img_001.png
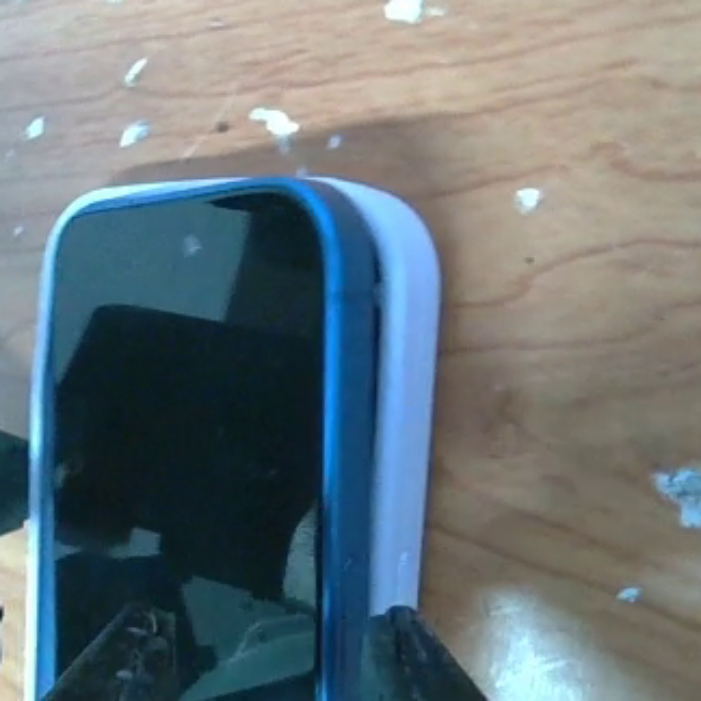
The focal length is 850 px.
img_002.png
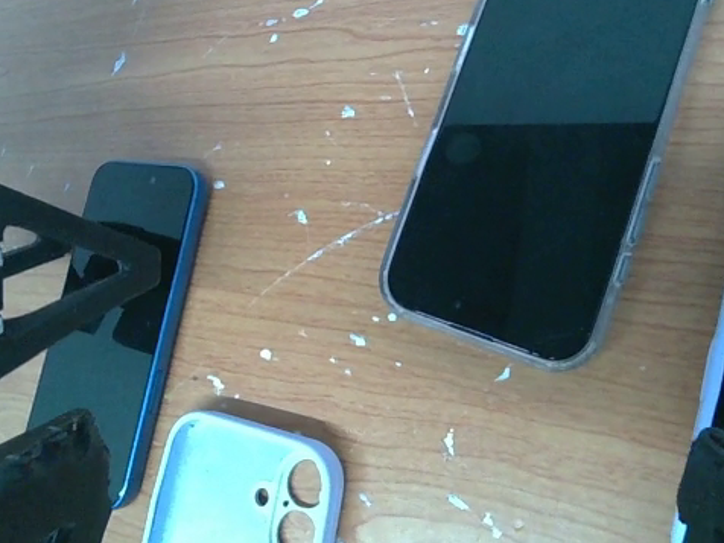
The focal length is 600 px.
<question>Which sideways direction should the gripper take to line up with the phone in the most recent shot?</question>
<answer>Right.</answer>
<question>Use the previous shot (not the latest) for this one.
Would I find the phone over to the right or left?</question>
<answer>Left.</answer>
